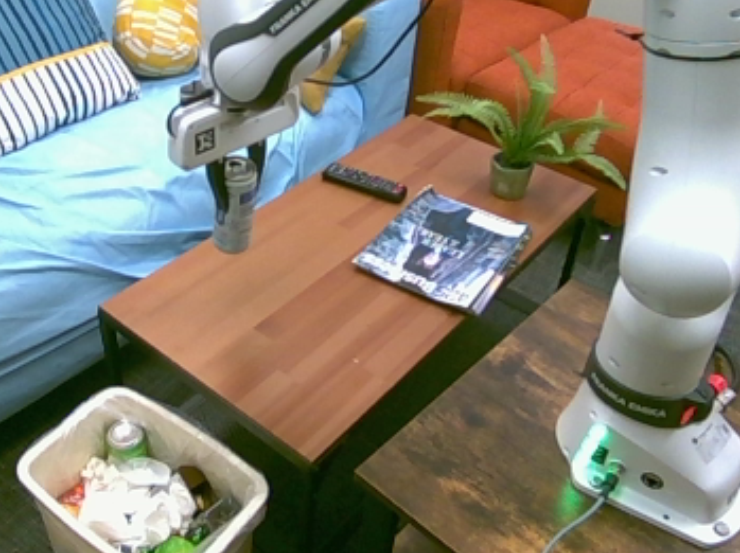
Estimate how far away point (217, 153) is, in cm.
110.9
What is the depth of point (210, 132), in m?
1.088
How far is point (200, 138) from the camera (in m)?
1.078
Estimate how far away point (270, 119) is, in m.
1.143
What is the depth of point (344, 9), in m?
0.833
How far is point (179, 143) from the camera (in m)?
1.072
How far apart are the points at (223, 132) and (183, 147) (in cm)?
6.2
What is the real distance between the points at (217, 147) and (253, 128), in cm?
6.0
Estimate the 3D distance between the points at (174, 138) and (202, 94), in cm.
6.7
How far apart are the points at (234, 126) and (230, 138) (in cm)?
1.8
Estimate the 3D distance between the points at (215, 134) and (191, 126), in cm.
4.3
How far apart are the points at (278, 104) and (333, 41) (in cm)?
17.5
